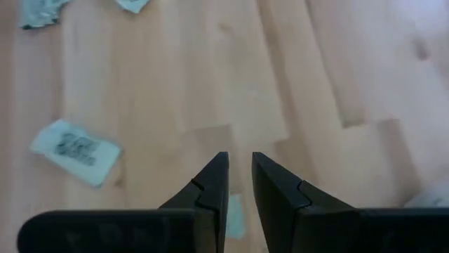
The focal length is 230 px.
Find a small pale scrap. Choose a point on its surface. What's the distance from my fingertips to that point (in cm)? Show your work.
Where the fingertips would meet: pixel (245, 165), depth ≈ 10.9 cm
Small pale scrap: pixel (235, 210), depth ≈ 16.7 cm
Forward = object depth - fingertip depth = 16.7 - 10.9 = 5.8 cm
Right of the fingertips ≈ -0.2 cm
Down from the fingertips ≈ 4.3 cm
Total distance = √(forward² + right² + down²) = √(5.8² + (-0.2)² + 4.3²) = 7.2 cm
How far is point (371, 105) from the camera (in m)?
0.18
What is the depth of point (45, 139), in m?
0.17
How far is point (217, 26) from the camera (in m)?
0.20
